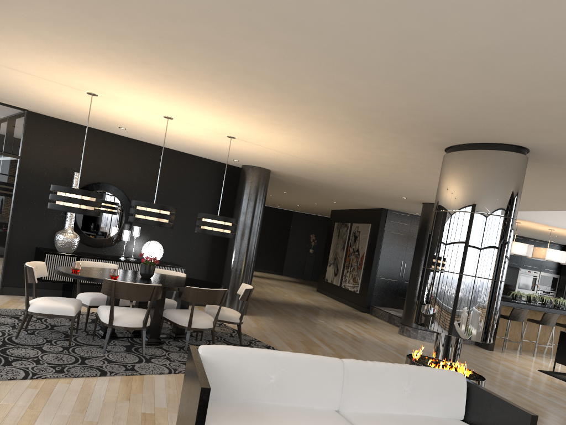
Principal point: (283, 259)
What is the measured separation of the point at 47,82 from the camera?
5.21 metres

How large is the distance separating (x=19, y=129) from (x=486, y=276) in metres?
6.58

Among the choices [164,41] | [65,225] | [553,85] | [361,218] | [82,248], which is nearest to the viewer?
[553,85]

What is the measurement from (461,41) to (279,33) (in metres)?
1.04

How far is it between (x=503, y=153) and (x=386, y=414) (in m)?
2.71

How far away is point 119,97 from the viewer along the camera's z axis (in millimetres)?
5290

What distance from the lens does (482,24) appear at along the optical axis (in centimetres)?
240

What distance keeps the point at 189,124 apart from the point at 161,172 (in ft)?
8.34

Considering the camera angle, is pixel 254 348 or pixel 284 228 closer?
pixel 254 348

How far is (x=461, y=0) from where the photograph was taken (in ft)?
7.30

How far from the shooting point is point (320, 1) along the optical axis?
8.06 feet

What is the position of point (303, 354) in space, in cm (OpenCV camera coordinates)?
(13, 63, 322)

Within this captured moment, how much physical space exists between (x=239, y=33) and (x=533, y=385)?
22.1 ft

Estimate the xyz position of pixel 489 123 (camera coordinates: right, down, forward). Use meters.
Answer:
(1.68, -1.10, 3.97)

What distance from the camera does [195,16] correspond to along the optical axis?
9.51 ft

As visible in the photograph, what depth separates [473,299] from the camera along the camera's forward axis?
14.9 feet

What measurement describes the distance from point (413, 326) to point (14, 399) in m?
7.70

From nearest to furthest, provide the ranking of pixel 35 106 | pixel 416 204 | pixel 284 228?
pixel 35 106
pixel 416 204
pixel 284 228

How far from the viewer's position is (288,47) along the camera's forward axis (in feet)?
10.2

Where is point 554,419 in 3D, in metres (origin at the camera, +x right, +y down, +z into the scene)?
(3.15, 1.86, 5.67)

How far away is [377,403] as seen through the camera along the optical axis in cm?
327

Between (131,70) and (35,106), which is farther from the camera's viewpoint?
(35,106)

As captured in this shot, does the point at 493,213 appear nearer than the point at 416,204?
Yes
